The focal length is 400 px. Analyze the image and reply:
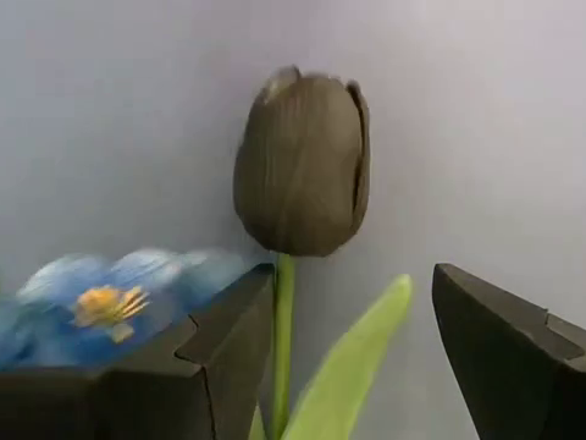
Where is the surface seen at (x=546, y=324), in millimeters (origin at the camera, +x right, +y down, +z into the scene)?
(46, 19, 67)

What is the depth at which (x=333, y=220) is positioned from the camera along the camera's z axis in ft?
0.308

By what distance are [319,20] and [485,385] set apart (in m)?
0.115

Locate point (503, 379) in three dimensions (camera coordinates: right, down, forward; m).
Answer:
(0.040, 0.030, 0.072)

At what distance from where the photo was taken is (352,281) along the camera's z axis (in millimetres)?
125

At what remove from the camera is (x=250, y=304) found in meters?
0.079

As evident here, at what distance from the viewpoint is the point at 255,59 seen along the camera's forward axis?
5.00 inches

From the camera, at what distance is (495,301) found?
0.256 feet

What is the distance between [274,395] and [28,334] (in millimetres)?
67

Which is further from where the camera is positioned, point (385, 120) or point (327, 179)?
point (385, 120)

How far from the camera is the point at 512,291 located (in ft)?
0.407

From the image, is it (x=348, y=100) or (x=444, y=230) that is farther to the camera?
(x=444, y=230)

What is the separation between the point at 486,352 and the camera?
7.7 centimetres

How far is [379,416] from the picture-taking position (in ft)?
0.407

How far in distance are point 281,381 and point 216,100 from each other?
90 mm

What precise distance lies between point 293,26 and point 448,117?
0.059 meters

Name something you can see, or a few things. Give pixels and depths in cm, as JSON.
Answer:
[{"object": "leaf", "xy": [358, 348], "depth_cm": 12.0}, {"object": "dark purple tulip bud", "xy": [302, 159], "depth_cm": 9.1}]

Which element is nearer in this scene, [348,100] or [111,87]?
[348,100]
